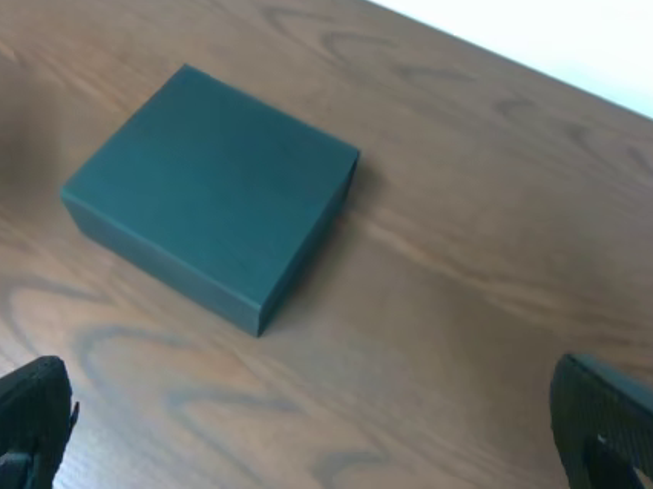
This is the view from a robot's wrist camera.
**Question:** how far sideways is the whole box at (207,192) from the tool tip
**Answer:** Left 8.5 centimeters

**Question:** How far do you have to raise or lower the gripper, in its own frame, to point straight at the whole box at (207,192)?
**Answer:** Down 9.3 centimeters

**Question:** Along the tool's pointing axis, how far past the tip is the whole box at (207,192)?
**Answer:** 32.5 centimeters

